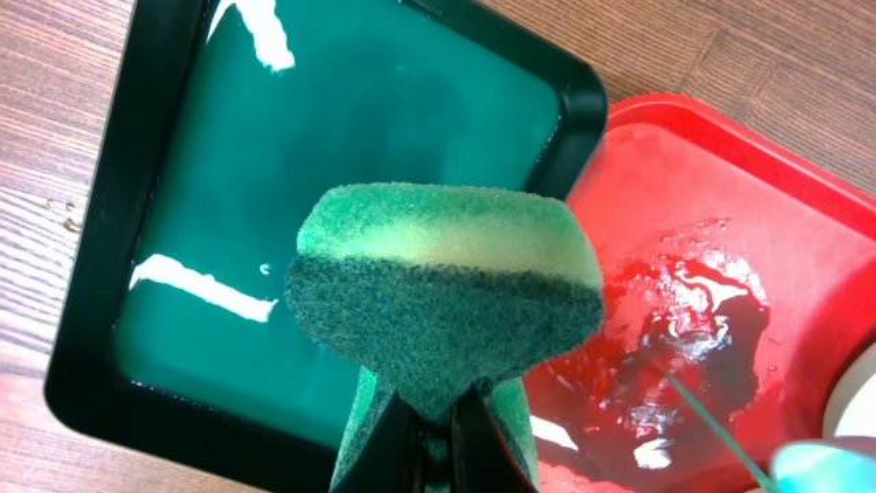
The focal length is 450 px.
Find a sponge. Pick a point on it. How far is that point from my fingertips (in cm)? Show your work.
Where the fingertips would meet: pixel (434, 405), depth ≈ 9.5 cm
Sponge: pixel (445, 278), depth ≈ 7.2 cm
Forward = object depth - fingertip depth = 7.2 - 9.5 = -2.3 cm
Right of the fingertips ≈ 0.2 cm
Down from the fingertips ≈ -2.9 cm
Distance = √(forward² + right² + down²) = √((-2.3)² + 0.2² + (-2.9)²) = 3.7 cm
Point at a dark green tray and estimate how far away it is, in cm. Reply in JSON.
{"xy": [408, 102], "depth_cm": 21.6}
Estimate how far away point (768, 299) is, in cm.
26.3
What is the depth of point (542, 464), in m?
0.30
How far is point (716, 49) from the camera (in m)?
0.22
